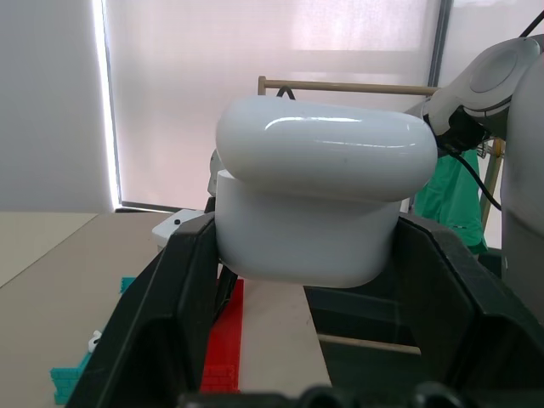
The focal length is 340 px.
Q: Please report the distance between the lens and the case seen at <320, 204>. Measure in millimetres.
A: roughly 85 mm
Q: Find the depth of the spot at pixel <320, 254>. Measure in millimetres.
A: roughly 89 mm
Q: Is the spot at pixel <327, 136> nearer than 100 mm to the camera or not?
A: yep
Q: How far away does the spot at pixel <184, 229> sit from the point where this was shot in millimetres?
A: roughly 87 mm
